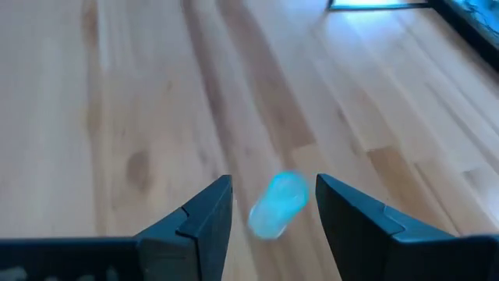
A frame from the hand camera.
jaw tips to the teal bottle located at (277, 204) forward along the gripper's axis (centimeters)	2.0
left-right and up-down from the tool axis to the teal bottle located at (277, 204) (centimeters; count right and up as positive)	0.2, -2.4
